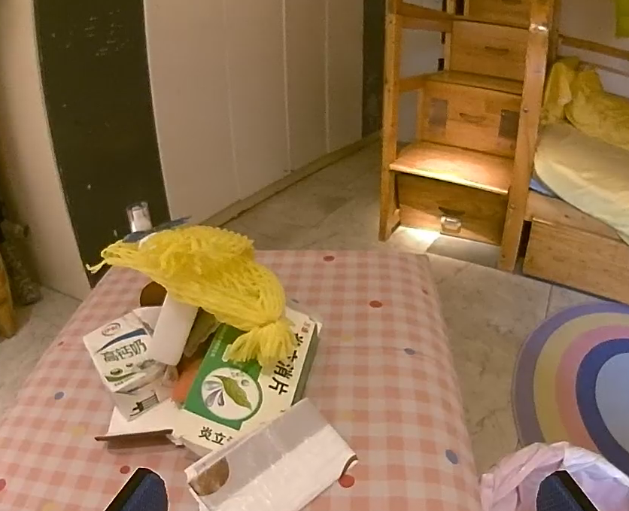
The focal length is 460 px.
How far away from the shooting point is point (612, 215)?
45.29 inches

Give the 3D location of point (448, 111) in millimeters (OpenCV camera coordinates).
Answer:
(498, -569, 1679)

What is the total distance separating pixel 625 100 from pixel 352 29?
1.512m

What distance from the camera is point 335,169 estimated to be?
242.5 cm

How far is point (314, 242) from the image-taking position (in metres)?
1.674

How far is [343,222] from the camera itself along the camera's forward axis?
182.4 cm

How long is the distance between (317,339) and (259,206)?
158.4 centimetres

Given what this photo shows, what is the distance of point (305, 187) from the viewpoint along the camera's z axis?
2.203 meters

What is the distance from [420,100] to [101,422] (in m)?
1.649

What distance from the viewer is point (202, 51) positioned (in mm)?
1494

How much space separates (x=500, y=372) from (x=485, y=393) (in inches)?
3.33

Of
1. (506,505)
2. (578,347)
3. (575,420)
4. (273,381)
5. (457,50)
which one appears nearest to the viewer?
(273,381)

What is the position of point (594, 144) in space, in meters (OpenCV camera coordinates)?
(1.089, -0.499, 1.585)

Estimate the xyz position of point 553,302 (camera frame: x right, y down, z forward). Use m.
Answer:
(0.720, 0.118, 1.269)

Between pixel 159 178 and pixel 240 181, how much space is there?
1.447 ft

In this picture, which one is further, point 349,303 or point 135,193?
point 135,193

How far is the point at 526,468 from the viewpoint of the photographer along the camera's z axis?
474 millimetres

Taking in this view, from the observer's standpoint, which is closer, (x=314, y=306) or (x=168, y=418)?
(x=168, y=418)

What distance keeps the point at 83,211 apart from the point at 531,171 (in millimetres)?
1324

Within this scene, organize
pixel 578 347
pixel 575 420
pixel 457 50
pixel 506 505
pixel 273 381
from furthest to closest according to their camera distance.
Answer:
pixel 457 50
pixel 578 347
pixel 575 420
pixel 506 505
pixel 273 381

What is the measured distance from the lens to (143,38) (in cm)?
126.4

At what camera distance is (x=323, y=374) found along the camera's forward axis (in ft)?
1.424

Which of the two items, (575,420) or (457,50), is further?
(457,50)
